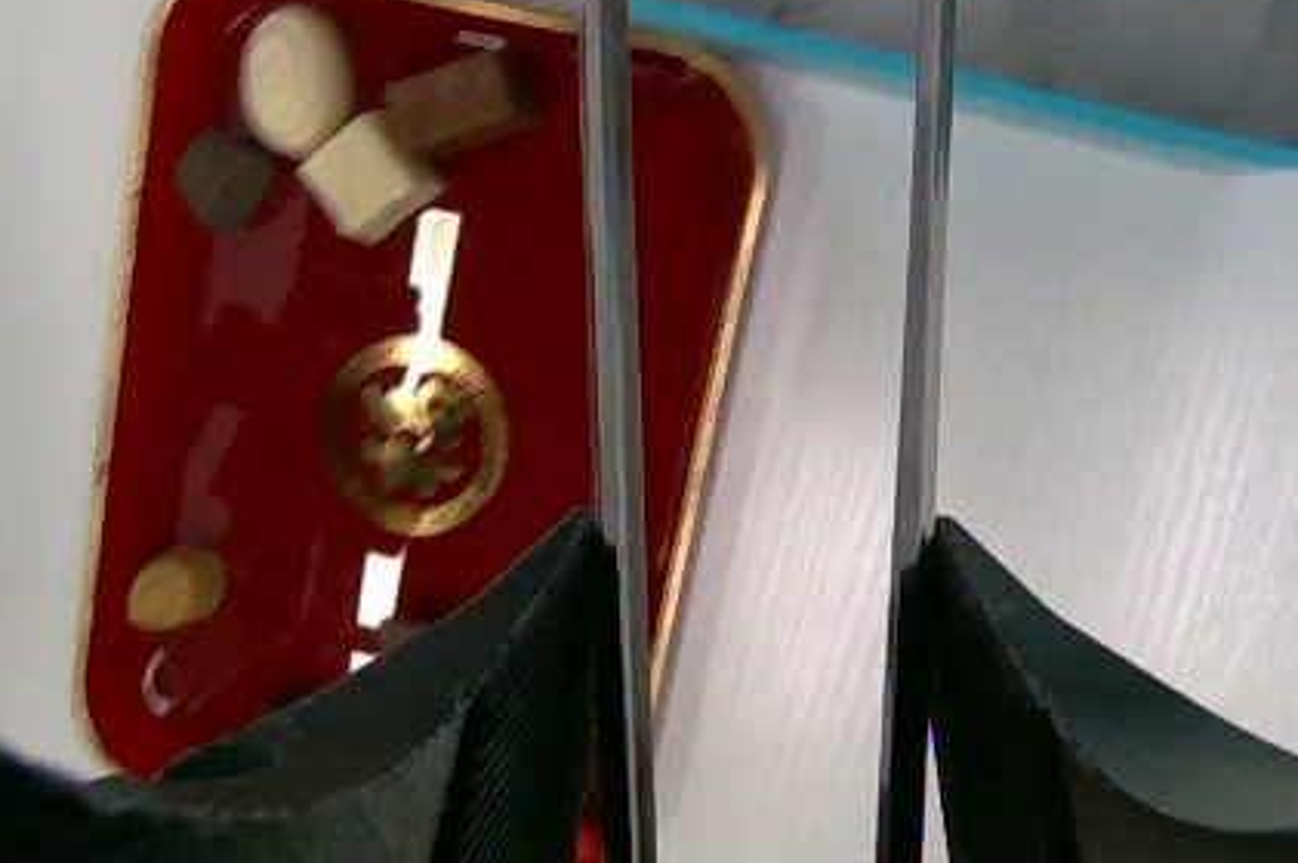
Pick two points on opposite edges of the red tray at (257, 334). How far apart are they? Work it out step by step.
Real span ≈ 13.2 cm
Edge pixels: (111, 356), (589, 411)
Apparent span = √((589 - 111)² + (411 - 356)²) = 481 px
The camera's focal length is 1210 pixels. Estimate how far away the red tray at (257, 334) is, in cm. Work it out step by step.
Distance = focal length × real span / apparent span = 1210 × 13.2 / 481 = 33.2 cm
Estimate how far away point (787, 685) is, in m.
0.338
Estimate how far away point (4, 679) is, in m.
0.372
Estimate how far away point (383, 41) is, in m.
0.319
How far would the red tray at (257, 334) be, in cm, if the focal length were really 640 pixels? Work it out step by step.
Distance = focal length × real span / apparent span = 640 × 13.2 / 481 = 17.6 cm
